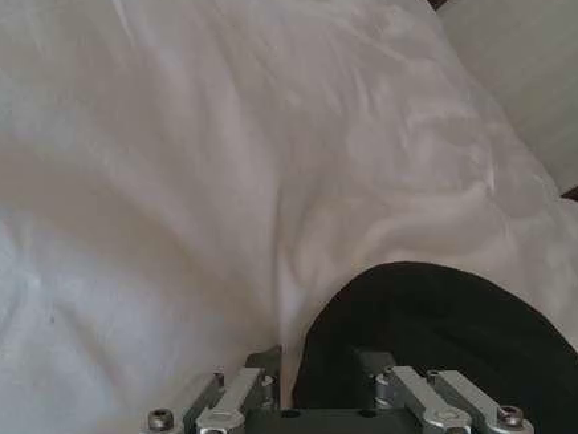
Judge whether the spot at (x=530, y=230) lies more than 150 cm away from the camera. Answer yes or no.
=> No.
